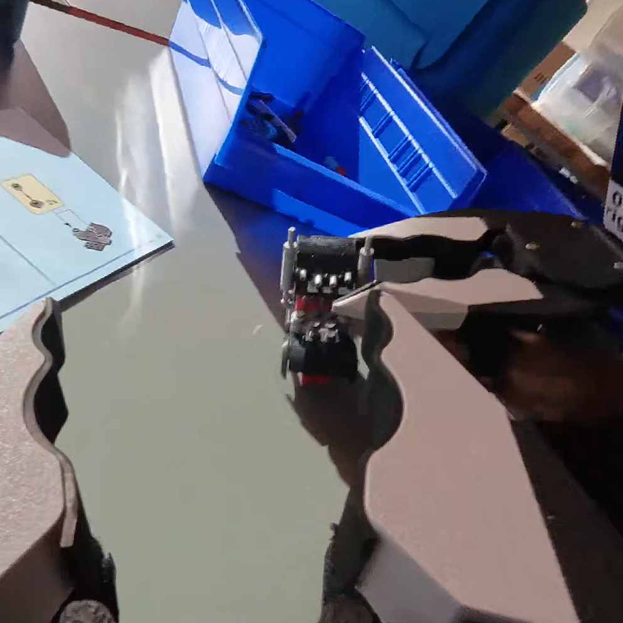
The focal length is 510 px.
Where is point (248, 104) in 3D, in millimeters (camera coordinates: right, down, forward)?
(-75, -212, 540)

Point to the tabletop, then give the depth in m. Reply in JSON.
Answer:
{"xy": [174, 463], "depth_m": 0.193}

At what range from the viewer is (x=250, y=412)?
242 mm

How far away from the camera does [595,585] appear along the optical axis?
0.07 metres

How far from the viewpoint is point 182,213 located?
328mm

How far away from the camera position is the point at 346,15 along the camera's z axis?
70.3 centimetres

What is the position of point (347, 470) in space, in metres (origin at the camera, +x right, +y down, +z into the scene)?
(0.014, 0.082, 0.259)

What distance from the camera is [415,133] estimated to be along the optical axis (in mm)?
507

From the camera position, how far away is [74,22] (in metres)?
0.43

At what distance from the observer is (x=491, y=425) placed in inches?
3.73

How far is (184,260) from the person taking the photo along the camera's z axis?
0.962ft

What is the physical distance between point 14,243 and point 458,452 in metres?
0.21
